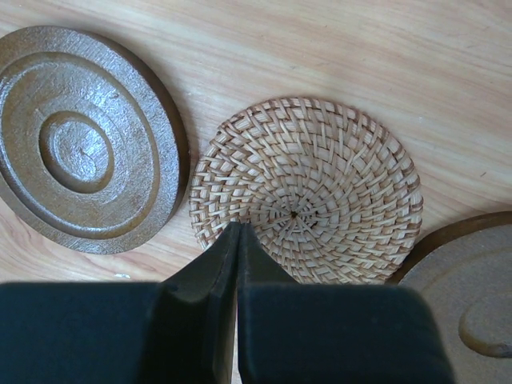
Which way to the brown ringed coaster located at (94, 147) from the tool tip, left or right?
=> Left
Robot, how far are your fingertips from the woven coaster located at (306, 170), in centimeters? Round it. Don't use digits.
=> Four centimetres
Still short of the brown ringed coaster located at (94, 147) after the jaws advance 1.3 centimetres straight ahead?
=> Yes
